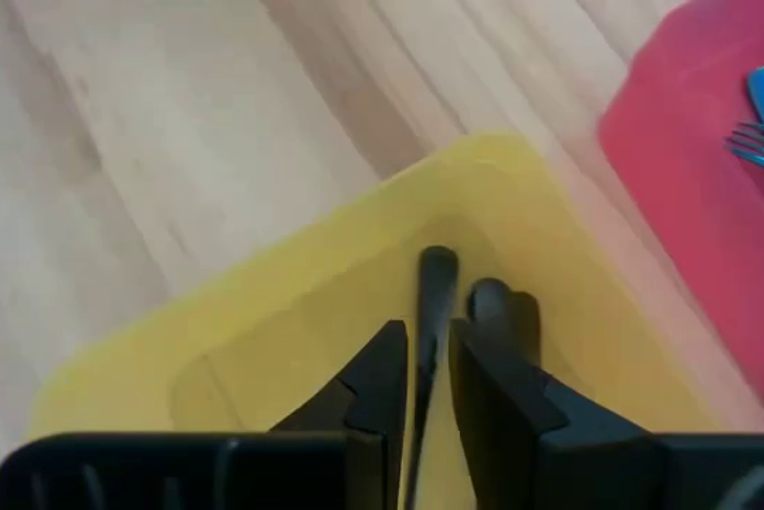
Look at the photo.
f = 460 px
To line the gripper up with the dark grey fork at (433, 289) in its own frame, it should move 0.4 inches right and 1.2 inches down.
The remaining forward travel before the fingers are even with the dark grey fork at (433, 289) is 3.7 inches.
